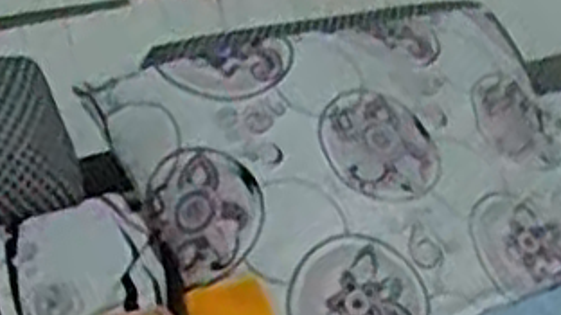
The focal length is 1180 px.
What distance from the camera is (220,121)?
166.3 centimetres

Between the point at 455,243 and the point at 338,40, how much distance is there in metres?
0.359

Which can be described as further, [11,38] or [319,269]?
[11,38]

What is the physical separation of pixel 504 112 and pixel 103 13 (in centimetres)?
65.2

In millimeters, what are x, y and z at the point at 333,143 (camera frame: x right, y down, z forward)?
(73, -20, 1630)

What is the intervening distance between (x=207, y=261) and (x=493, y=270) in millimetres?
400

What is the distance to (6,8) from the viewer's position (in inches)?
70.43

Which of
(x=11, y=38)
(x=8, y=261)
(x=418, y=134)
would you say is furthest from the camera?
(x=11, y=38)

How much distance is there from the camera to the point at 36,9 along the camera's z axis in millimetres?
1831

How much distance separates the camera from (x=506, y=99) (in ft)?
6.036

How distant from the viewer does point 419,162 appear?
1.680 meters

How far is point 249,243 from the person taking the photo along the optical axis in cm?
153.9

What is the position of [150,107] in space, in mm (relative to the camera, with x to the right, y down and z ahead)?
(-178, -69, 1643)

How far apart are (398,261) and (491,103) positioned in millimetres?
363

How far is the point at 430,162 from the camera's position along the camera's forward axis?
168.7cm

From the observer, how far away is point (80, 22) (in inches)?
75.09

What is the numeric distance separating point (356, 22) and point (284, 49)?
181 mm

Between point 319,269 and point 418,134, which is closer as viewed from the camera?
point 319,269

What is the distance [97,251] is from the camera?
1573 millimetres

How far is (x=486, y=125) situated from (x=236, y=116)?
0.400 m

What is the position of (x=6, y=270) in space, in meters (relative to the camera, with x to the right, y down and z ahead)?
(-0.345, 0.143, 1.518)

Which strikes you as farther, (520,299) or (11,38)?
(11,38)

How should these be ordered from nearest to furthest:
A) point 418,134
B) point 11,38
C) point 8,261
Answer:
point 8,261
point 418,134
point 11,38
